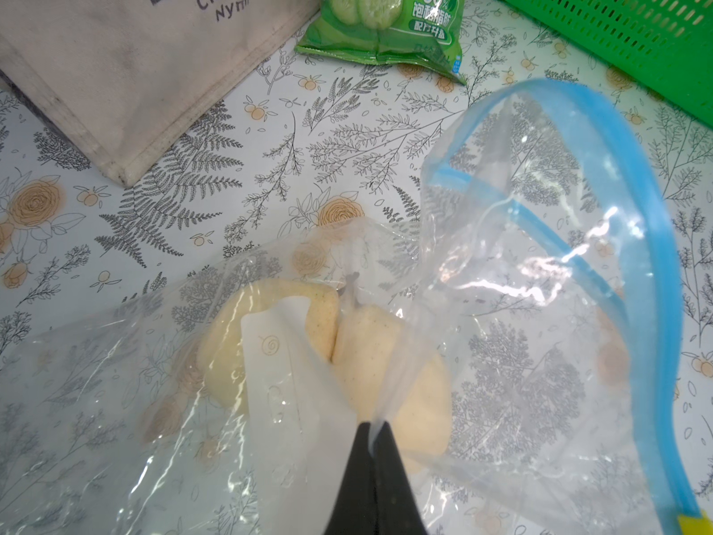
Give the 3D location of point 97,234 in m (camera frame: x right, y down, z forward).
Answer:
(-0.208, -0.025, 0.251)

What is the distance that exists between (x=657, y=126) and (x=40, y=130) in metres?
0.577

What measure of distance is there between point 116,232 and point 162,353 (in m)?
0.103

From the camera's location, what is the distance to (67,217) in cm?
25.5

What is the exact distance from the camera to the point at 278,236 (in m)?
0.251

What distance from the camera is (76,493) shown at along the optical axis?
20.2 centimetres

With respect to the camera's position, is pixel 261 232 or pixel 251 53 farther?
pixel 251 53

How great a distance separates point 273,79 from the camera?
297mm

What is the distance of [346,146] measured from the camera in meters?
0.276

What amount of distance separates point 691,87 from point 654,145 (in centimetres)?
5.5

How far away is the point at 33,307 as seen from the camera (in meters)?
0.235

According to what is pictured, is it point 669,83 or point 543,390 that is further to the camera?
point 669,83

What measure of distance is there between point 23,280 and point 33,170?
92mm

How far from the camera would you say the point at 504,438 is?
0.205 metres

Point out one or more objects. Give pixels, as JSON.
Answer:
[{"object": "zip-top bag", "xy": [514, 286]}, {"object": "pear", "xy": [394, 384]}]

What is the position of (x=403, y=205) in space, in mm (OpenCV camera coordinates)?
(41, -51, 259)

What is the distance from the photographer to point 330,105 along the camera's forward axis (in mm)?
288

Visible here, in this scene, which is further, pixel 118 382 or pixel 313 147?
pixel 313 147
